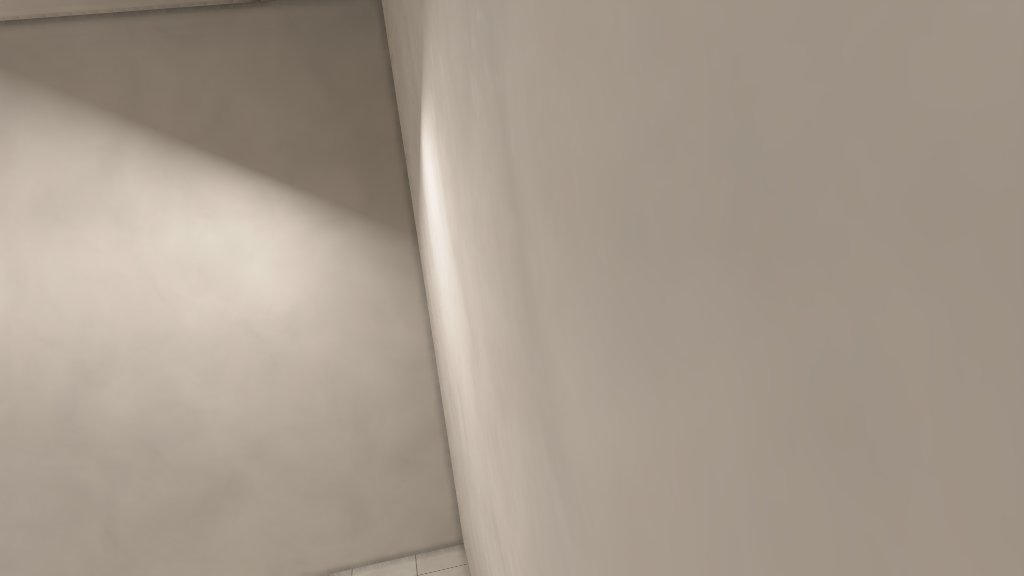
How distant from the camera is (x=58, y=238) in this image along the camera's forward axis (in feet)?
8.768

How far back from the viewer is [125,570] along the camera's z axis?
9.503ft

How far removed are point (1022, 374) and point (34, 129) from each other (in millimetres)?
3257

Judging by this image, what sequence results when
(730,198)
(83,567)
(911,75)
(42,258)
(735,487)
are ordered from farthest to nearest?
1. (83,567)
2. (42,258)
3. (735,487)
4. (730,198)
5. (911,75)

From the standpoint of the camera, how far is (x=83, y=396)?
9.086 feet

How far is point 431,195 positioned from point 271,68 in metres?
1.461

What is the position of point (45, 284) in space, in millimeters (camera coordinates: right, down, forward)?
(-1929, -14, 2685)

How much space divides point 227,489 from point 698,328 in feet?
10.203

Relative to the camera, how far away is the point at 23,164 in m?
2.614

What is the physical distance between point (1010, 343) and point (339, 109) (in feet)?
9.576

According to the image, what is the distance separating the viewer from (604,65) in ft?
1.164

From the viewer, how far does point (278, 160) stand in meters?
2.798

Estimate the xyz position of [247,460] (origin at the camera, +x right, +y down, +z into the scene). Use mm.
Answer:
(-1196, 780, 2937)

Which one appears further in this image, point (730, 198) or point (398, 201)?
point (398, 201)

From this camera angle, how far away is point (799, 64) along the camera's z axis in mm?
197

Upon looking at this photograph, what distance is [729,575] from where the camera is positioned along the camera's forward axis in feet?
0.985

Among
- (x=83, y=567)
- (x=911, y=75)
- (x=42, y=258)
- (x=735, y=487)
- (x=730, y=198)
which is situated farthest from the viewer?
(x=83, y=567)

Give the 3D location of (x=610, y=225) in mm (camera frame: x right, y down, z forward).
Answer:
(58, -37, 385)

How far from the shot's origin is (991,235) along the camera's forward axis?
14.3 cm

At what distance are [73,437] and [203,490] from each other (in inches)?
22.74

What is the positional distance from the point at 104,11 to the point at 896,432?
10.396 feet

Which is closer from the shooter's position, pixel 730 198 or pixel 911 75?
pixel 911 75

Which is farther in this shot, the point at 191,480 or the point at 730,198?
the point at 191,480
